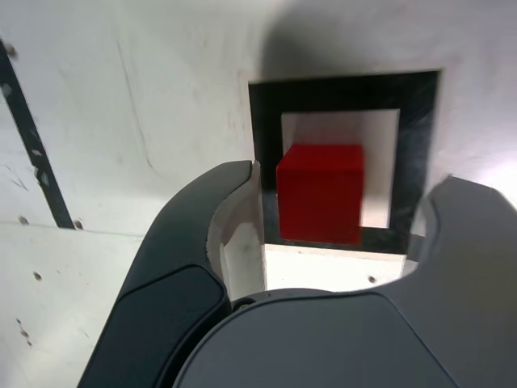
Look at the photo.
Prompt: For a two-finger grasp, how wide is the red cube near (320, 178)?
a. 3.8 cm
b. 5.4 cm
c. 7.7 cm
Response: a

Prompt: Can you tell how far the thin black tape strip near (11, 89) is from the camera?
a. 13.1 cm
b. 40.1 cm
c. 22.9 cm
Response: c

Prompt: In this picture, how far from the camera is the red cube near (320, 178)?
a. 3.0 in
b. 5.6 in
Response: b

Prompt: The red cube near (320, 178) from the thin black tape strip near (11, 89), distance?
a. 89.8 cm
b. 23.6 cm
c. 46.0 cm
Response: b

